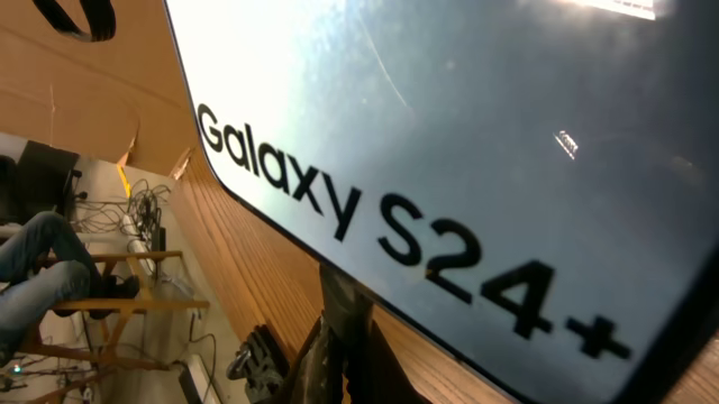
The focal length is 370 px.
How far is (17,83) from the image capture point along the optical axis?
1.737 ft

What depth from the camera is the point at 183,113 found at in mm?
703

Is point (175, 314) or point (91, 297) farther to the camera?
point (175, 314)

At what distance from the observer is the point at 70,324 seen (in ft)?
8.458

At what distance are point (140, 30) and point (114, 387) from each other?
217.6 centimetres

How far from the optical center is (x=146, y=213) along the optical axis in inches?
102.58

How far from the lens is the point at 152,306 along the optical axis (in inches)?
72.62

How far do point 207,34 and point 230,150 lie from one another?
1.8cm

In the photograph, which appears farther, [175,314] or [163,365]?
[175,314]

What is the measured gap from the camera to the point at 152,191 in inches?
104.15

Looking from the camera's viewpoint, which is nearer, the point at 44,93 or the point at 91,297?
the point at 44,93

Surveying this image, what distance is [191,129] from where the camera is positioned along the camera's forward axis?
73.2 centimetres

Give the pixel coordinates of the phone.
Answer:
(449,135)

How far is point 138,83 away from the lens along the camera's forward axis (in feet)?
2.046

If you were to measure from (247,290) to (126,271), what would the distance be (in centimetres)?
191.6

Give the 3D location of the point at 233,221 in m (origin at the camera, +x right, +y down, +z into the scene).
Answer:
(-0.215, 0.037, 0.636)

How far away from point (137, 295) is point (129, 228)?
0.907 m

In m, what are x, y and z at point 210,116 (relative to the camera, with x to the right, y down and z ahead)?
(-0.025, -0.014, 0.062)
